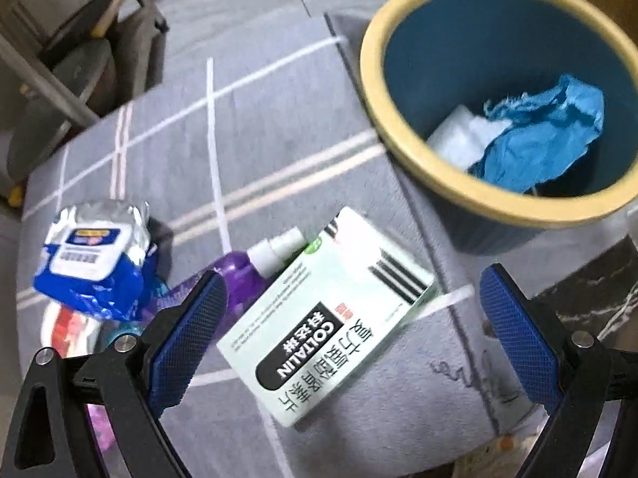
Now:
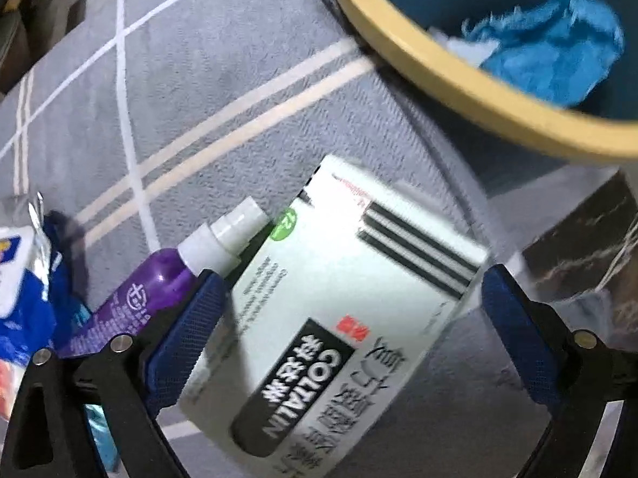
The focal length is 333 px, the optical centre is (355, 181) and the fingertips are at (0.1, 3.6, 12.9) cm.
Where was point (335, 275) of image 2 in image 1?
[339, 279]
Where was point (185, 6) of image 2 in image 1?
[261, 84]
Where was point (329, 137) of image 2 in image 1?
[351, 195]
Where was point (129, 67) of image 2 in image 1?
[218, 124]
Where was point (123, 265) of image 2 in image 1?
[201, 260]
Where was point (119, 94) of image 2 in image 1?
[210, 143]
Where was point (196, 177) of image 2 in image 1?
[263, 210]
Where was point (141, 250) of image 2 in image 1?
[217, 252]
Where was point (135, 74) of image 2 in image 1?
[222, 130]
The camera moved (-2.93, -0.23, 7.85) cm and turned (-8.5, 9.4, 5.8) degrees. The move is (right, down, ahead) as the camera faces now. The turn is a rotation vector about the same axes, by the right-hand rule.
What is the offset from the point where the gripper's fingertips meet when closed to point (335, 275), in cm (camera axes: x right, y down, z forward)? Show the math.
In image 1: (339, 279)
Lens distortion: small
With the camera's turn undone = (339, 279) rotated by (8.5, -9.4, -5.8) degrees = (292, 232)
Disparity in x = 292 − 335 = -43 px
Pixels from centre = 292 − 355 = -63 px
Depth = (focal length × move right − pixels from centre × move ahead) / disparity = (333 × (-2.93) − (-63) × 7.85) / (-43) = (-975.69 − (-494.55)) / (-43) = -481.14 / (-43) = 11.2 cm
Right of the camera = (x − centre x) × depth / focal length = (335 − 355) × 11.2 / 333 = -0.7 cm
Down from the camera = (y − centre y) × depth / focal length = (275 − 181) × 11.2 / 333 = 3.2 cm
Offset = (right, down, depth) − fingertips = (-0.7, 3.2, 11.2) − (0.1, 3.6, 12.9) = (-0.8, -0.4, -1.7) cm
Between the fingers? yes
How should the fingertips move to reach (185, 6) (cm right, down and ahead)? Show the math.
In image 1: (261, 84)
Lens distortion: too large to triangulate
Depth ≈ 17.8 cm
Right of the camera ≈ -11.3 cm
Down from the camera ≈ -11.7 cm
Offset = (right, down, depth) − fingertips = (-11.3, -11.7, 17.8) − (0.1, 3.6, 12.9) = (-11.4, -15.3, 4.9) cm
Between the fingers? no
